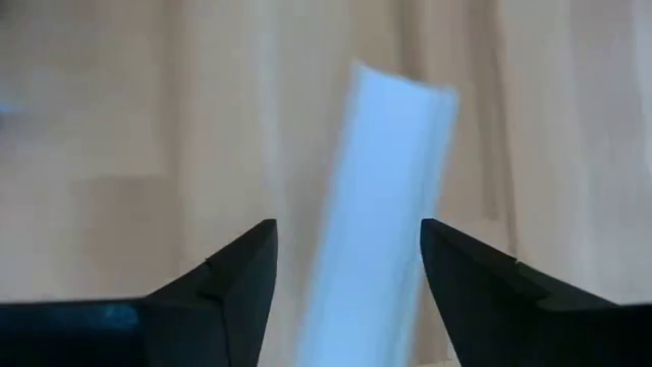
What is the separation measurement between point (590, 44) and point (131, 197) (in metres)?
0.255

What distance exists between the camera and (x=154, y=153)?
5.89 inches

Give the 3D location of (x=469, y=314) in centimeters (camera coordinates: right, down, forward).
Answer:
(3.5, 3.2, 7.9)

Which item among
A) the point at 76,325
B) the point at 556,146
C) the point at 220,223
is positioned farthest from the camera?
the point at 556,146

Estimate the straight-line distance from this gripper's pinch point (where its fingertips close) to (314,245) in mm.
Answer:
48

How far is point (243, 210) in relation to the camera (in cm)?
15.1

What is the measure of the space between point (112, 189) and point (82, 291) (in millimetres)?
44

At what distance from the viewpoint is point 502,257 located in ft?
0.256

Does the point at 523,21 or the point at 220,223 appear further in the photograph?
the point at 523,21

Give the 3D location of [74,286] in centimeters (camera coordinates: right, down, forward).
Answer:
(-10.4, 4.4, 13.7)

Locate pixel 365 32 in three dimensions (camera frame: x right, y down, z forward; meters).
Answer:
(0.022, -0.078, 0.169)

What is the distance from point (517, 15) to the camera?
0.595ft

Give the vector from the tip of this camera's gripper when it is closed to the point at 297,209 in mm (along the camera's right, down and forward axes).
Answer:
(-22, -6, 45)

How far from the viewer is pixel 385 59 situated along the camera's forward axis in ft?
0.555

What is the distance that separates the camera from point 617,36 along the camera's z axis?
0.619 ft

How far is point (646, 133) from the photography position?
0.602 feet

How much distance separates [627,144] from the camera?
18.1 cm

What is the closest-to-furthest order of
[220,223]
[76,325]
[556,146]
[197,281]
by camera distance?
1. [76,325]
2. [197,281]
3. [220,223]
4. [556,146]

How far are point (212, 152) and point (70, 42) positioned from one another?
0.278 ft

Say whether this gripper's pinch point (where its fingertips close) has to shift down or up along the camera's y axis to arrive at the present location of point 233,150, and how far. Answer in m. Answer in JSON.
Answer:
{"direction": "up", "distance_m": 0.034}

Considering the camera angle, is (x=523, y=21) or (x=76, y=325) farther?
(x=523, y=21)

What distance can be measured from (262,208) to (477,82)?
0.130 meters

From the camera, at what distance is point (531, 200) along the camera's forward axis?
0.559 ft

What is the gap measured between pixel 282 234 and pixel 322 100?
0.068 m

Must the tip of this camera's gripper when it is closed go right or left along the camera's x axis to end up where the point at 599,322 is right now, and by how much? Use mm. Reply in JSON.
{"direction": "right", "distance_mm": 29}

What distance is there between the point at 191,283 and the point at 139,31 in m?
0.145

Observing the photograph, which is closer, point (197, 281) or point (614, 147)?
point (197, 281)
